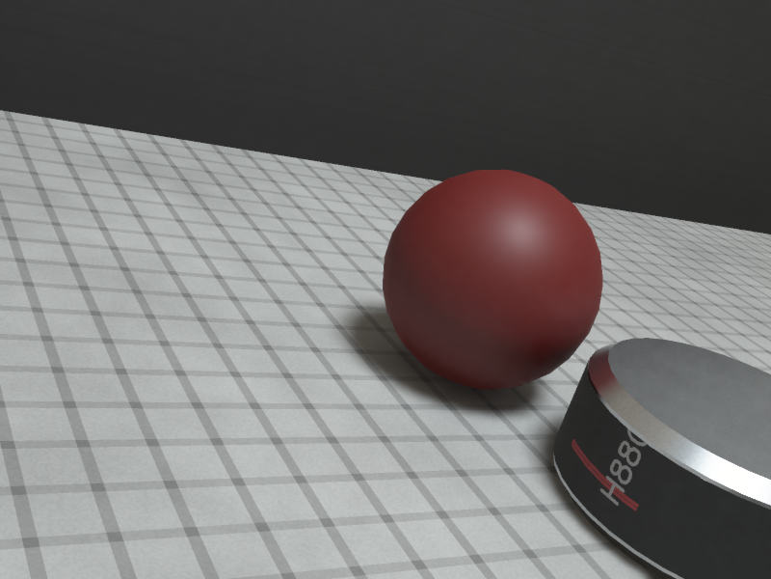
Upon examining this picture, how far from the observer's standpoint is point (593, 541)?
0.23 meters

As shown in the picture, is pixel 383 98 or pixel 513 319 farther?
pixel 383 98

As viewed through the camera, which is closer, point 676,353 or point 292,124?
point 676,353

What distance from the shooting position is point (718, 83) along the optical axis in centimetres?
72.7

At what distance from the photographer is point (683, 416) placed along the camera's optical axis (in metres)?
0.23

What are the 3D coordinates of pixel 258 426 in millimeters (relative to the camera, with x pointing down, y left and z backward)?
(34, 32, -237)

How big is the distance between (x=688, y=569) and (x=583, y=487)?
0.03 metres

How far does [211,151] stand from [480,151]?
25.6cm

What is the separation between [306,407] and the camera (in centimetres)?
25.3

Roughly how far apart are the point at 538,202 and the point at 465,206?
2.1 cm

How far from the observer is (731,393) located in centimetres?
25.8

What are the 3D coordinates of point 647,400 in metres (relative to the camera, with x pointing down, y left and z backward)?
(0.028, -0.065, -0.235)

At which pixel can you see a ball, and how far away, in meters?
[492, 279], 0.257 meters

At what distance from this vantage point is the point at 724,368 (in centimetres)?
27.5

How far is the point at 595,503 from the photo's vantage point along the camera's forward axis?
0.24 meters

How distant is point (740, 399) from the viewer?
0.26m

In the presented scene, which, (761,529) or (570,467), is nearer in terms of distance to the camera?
(761,529)
